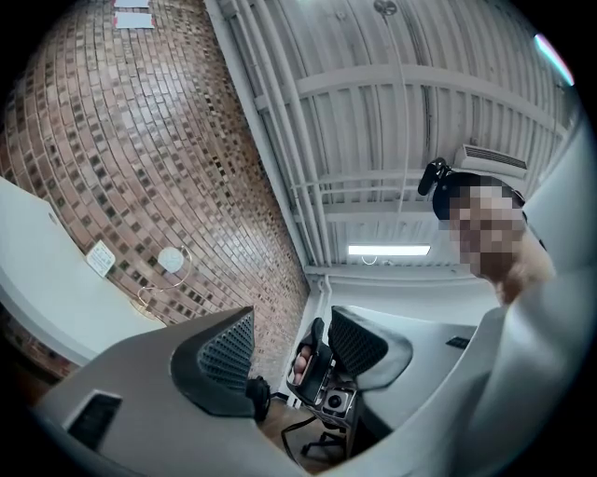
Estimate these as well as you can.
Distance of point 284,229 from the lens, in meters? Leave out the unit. 1.938
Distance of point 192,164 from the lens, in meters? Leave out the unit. 0.716
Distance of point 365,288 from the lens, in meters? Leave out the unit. 2.811
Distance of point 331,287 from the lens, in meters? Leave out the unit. 3.069
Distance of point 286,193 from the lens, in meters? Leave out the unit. 1.967
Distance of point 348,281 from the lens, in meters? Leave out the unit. 2.767
